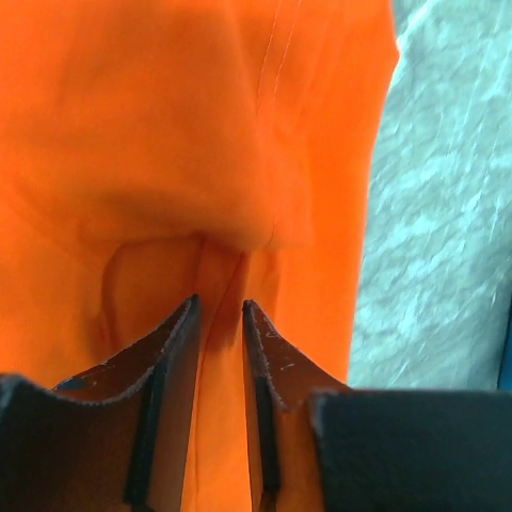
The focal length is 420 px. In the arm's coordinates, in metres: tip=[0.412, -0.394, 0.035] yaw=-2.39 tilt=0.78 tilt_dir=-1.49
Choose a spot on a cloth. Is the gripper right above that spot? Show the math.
Cloth: at (112, 159)
Going straight down, the gripper lands at: (216, 305)
Error right in the image ≈ -0.036 m
Error up in the image ≈ 0.053 m
Image right, in the arm's axes = (cos(yaw), sin(yaw)) = (cos(-2.39), sin(-2.39)) = (-0.731, -0.683)
Image up, in the arm's axes = (-sin(yaw), cos(yaw)) = (0.683, -0.731)
Move = error right × image right + error up × image up = -0.036 × (-0.731, -0.683) + 0.053 × (0.683, -0.731) = (0.063, -0.014) m
Target = tip + move = (0.412, -0.394) + (0.063, -0.014) = (0.475, -0.408) m
Length of the move = √(0.063² + (-0.014)²) = 0.065 m
Lined up (within 0.02 m)? 0.065 ≥ 0.02, so no
